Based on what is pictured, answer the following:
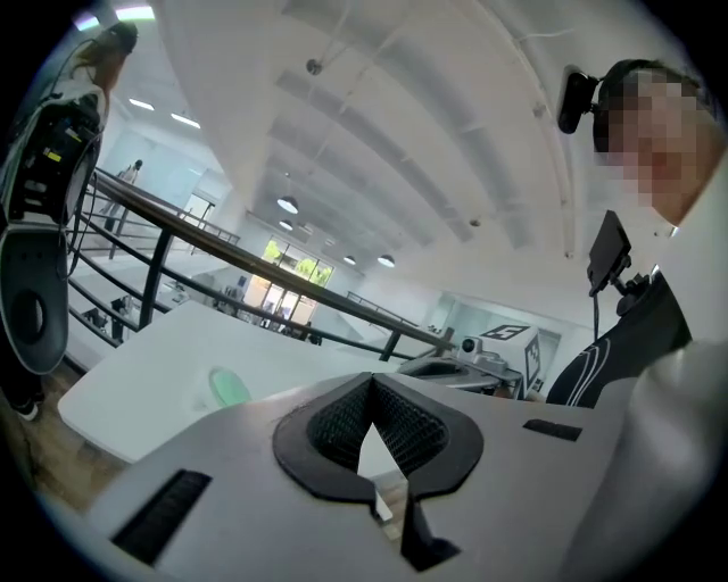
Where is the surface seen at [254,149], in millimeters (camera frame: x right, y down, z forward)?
(-2813, -3479, 3080)

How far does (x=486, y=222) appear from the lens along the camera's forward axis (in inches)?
130.77

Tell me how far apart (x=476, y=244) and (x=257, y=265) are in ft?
16.753

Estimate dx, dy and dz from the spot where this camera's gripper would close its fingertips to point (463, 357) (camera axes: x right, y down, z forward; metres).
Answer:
(0.116, 0.035, 0.089)

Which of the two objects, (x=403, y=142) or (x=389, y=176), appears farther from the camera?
(x=389, y=176)

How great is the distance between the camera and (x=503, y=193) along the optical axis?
2408mm

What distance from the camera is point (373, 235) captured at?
6.375 m

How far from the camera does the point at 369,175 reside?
3.761 meters

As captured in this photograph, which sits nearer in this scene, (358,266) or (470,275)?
(470,275)

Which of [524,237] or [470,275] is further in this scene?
[470,275]

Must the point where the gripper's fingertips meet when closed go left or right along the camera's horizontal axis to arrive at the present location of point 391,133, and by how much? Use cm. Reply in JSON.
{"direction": "right", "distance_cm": 41.9}

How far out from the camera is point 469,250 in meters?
4.377

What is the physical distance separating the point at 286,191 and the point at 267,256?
2558mm

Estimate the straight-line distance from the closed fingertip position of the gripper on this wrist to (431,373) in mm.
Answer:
124

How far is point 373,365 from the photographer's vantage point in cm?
100.2

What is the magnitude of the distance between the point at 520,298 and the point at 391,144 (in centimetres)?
418.2

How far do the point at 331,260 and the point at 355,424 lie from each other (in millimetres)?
7186

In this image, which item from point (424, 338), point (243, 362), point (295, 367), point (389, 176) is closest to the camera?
point (243, 362)

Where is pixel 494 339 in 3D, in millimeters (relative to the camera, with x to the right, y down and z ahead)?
(157, 62, 183)

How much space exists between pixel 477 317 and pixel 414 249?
3.193 m

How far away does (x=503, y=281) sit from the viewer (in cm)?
345.0

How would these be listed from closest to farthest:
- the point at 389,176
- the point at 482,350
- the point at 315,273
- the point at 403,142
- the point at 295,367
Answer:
the point at 482,350, the point at 295,367, the point at 403,142, the point at 389,176, the point at 315,273

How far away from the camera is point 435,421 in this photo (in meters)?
0.057

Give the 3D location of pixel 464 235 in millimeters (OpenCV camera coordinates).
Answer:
(2664, -1493, 4283)

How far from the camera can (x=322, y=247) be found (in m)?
6.904

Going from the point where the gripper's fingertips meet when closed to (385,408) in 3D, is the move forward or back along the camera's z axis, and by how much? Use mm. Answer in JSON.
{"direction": "back", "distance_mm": 23}

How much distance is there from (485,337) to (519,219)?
13.350ft
